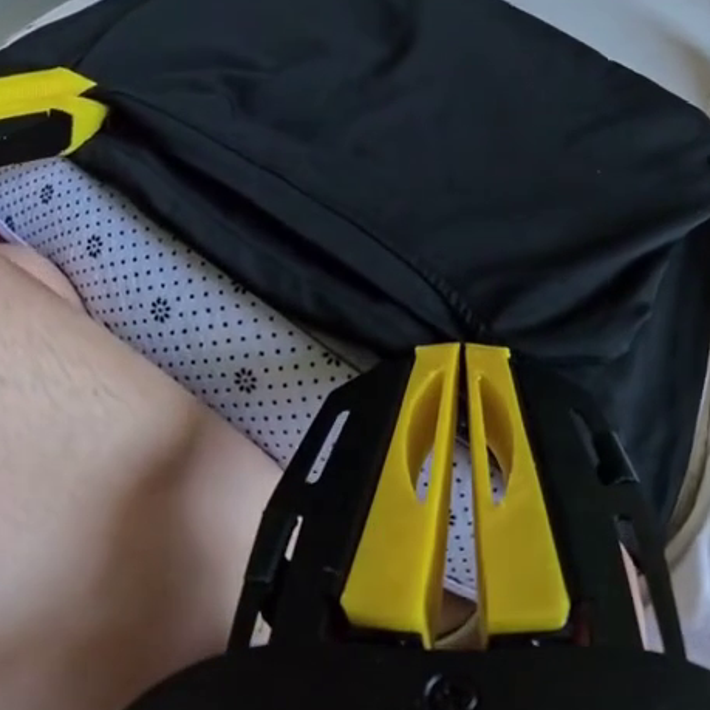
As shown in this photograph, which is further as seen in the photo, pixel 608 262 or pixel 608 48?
pixel 608 48

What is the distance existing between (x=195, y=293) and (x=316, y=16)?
14.51 inches

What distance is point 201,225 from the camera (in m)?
0.32

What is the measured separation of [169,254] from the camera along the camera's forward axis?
0.33m

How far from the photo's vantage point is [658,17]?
30.42 inches

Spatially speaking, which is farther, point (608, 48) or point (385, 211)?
point (608, 48)

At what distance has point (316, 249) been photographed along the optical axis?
310 millimetres

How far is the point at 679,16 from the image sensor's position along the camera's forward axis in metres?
0.85

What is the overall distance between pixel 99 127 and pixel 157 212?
0.13m

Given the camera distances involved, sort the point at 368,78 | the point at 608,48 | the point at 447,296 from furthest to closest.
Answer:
the point at 608,48, the point at 368,78, the point at 447,296

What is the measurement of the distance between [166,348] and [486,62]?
458 mm

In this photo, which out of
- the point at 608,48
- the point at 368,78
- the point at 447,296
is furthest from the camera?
the point at 608,48

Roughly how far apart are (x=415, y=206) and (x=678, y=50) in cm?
99.0

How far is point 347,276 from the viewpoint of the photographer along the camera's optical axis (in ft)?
1.01

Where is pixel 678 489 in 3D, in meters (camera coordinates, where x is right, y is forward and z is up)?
(0.267, 0.286, -0.116)

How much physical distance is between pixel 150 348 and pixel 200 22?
371 millimetres

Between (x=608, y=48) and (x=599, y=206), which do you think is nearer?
(x=599, y=206)

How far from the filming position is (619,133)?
415 mm

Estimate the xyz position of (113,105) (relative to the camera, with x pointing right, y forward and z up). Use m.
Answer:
(-0.231, 0.339, 0.219)

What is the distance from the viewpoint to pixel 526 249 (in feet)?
1.07

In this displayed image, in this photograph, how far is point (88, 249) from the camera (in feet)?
1.12

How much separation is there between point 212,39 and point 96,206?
224mm

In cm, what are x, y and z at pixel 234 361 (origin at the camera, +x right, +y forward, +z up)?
(-9.1, 32.7, -0.4)
